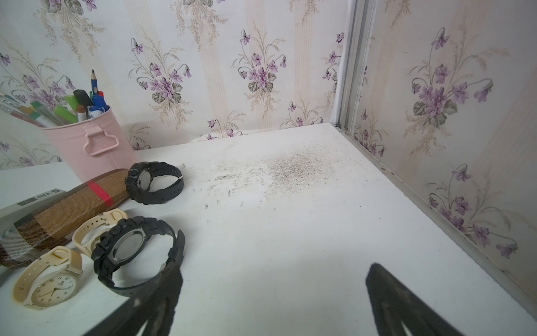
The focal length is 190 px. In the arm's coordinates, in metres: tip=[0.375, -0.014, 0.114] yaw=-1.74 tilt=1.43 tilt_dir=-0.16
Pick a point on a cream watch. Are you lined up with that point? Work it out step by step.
Cream watch: at (49, 287)
Spot straight below the gripper: below the picture
Error right in the picture ≈ -0.223 m
Error up in the picture ≈ 0.039 m
Picture right, in the arm's axes = (cos(yaw), sin(yaw)) = (cos(-1.74), sin(-1.74)) = (-0.168, -0.986)
Picture up, in the arm's axes = (-sin(yaw), cos(yaw)) = (0.986, -0.168)
Move = error right * picture right + error up * picture up = -0.223 * (-0.168, -0.986) + 0.039 * (0.986, -0.168) = (0.076, 0.213) m
Target = tip + move = (0.375, -0.014) + (0.076, 0.213) = (0.451, 0.199) m
Distance to move = sqrt(0.076^2 + 0.213^2) = 0.226 m
Lined up (within 0.02 m)? 0.226 >= 0.02, so no
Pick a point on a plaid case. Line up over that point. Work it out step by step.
Plaid case: at (58, 215)
Spot straight below the gripper: below the picture
Error right in the picture ≈ -0.284 m
Error up in the picture ≈ 0.118 m
Picture right, in the arm's axes = (cos(yaw), sin(yaw)) = (cos(-1.74), sin(-1.74)) = (-0.168, -0.986)
Picture up, in the arm's axes = (-sin(yaw), cos(yaw)) = (0.986, -0.168)
Move = error right * picture right + error up * picture up = -0.284 * (-0.168, -0.986) + 0.118 * (0.986, -0.168) = (0.164, 0.260) m
Target = tip + move = (0.375, -0.014) + (0.164, 0.260) = (0.539, 0.246) m
Distance to move = sqrt(0.164^2 + 0.260^2) = 0.307 m
Already lined up (within 0.02 m)? 0.307 >= 0.02, so no
